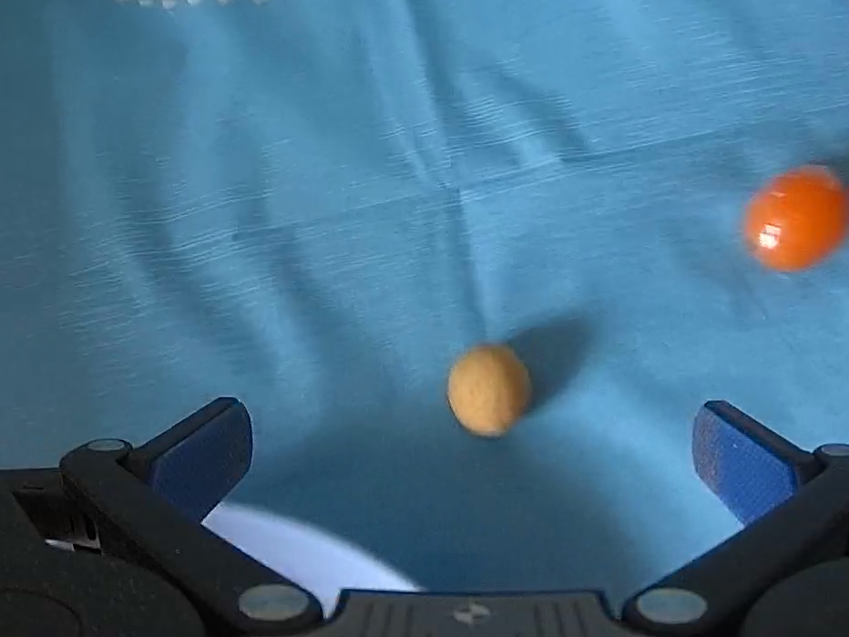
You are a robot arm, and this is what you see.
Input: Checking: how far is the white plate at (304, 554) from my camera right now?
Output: about 17.2 centimetres
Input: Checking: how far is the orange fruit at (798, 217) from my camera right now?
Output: about 21.0 centimetres
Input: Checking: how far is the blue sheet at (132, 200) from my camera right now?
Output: about 23.8 centimetres
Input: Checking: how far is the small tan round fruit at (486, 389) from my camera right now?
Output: about 20.2 centimetres
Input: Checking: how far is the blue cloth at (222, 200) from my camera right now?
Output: about 23.8 centimetres
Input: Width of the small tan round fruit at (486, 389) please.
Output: about 2.7 centimetres
